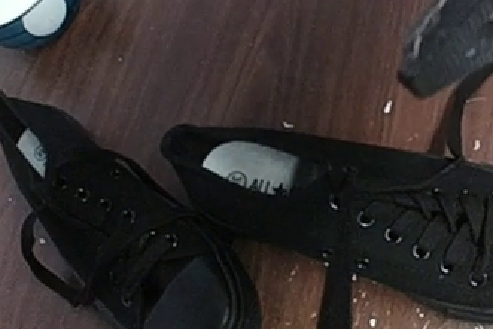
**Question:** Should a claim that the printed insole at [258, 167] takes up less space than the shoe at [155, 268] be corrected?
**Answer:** no

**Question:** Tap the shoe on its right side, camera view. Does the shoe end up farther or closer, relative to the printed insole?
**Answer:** farther

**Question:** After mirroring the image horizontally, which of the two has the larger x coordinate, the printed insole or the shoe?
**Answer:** the shoe

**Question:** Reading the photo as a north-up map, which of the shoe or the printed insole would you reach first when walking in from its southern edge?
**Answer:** the shoe

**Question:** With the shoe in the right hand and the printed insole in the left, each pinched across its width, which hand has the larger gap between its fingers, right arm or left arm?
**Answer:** right arm

